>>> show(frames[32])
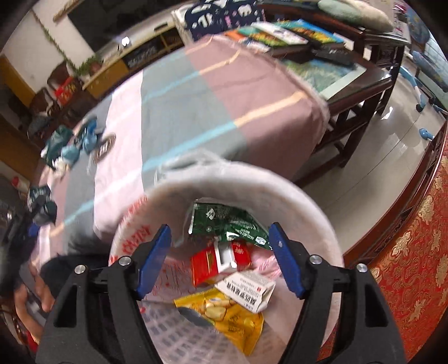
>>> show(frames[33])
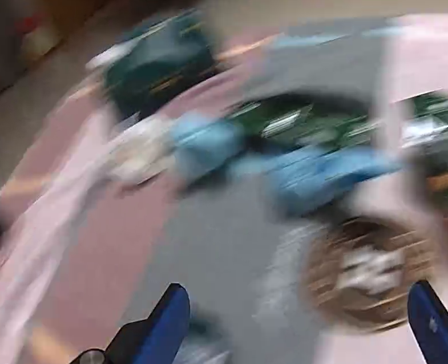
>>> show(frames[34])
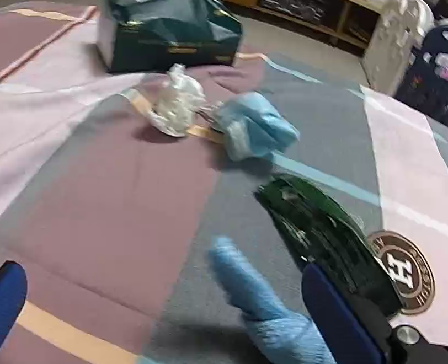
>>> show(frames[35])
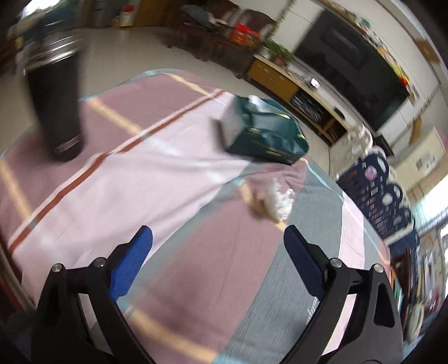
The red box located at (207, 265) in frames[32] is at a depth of twenty-four centimetres.
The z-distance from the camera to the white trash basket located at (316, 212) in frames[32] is fifteen centimetres.
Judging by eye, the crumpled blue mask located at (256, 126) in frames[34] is twenty-seven centimetres from the camera.
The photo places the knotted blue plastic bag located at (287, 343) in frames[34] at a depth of fifteen centimetres.
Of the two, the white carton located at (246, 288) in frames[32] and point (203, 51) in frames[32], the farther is point (203, 51) in frames[32].
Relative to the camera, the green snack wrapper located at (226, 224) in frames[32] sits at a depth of twenty-three centimetres.
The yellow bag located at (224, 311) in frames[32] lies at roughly twenty centimetres from the camera.
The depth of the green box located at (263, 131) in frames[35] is twenty-five centimetres.
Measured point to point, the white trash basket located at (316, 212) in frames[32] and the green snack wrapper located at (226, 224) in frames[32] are twelve centimetres apart.
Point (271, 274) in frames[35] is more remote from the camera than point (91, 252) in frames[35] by seven centimetres.
